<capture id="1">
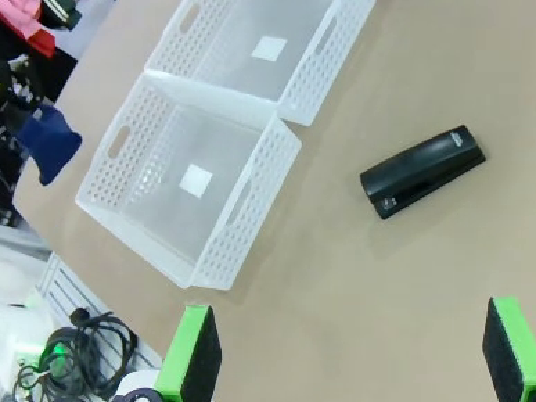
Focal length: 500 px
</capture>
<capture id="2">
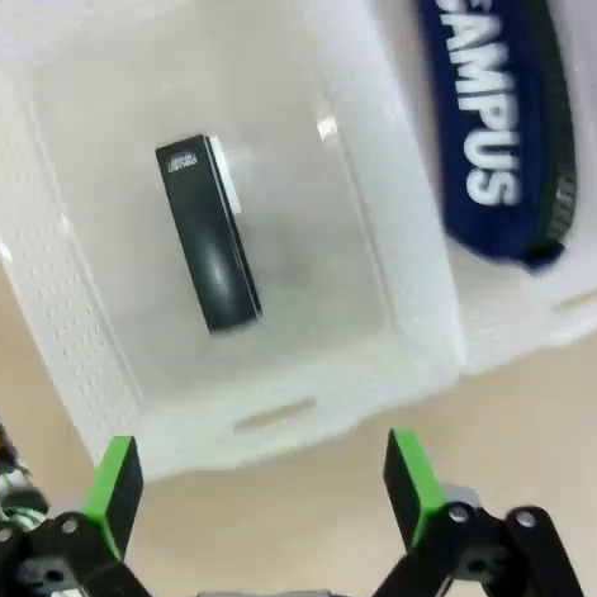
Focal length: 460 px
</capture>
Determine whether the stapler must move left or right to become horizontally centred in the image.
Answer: right
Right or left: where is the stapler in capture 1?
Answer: right
